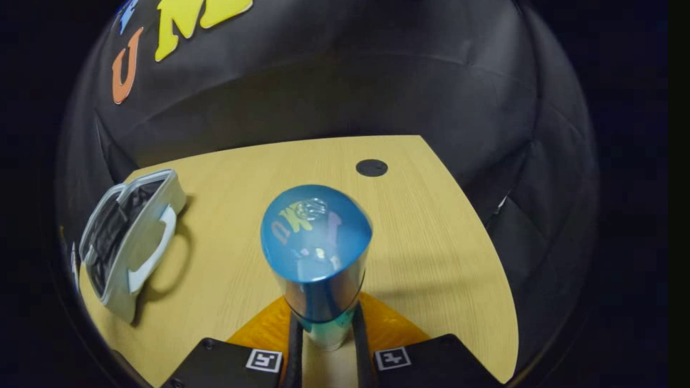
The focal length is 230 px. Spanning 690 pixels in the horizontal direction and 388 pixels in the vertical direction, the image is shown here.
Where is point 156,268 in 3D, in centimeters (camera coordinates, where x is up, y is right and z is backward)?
(-12.9, -29.6, -26.2)

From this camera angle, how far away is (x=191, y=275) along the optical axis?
0.256m

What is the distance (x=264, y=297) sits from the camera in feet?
0.762

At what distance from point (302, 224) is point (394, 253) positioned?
0.229 metres

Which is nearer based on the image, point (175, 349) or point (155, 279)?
point (175, 349)

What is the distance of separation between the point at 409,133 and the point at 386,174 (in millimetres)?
236

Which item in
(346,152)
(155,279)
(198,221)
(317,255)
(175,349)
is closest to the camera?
(317,255)

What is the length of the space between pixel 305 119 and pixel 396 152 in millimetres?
249

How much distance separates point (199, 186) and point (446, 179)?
50.9 cm

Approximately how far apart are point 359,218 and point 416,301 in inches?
7.81

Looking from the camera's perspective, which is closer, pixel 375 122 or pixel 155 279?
pixel 155 279

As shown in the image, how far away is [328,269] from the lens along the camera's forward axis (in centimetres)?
6.2

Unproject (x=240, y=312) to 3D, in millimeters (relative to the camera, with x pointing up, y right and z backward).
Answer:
(-153, -116, -214)

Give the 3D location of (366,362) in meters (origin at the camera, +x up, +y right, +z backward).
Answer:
(-0.077, 0.011, -0.072)

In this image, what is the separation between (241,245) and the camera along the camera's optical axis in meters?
0.301

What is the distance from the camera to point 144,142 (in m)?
0.511

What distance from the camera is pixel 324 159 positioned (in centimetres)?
48.8

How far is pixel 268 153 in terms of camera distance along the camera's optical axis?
1.783 ft

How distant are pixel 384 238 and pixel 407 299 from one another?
98 millimetres

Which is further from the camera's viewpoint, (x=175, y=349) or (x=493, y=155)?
(x=493, y=155)

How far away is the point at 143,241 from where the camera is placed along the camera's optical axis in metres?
0.248

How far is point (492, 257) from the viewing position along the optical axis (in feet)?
0.814

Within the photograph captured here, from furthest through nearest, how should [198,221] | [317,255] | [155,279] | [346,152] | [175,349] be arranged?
[346,152] → [198,221] → [155,279] → [175,349] → [317,255]
